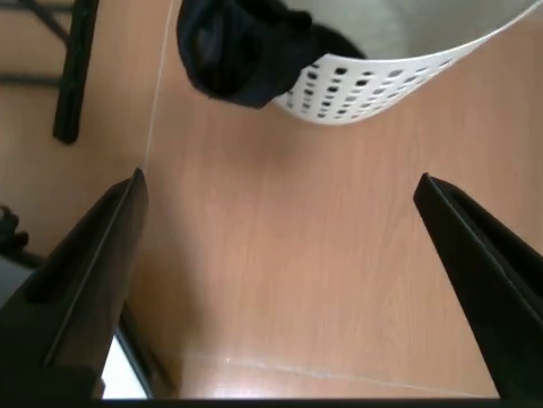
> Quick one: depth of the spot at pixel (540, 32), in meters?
0.773 m.
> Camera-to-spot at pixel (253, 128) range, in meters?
0.751 m.
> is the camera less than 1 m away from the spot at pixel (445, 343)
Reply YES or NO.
YES.
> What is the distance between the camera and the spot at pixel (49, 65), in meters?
0.768 m.
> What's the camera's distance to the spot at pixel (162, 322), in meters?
0.712 m.
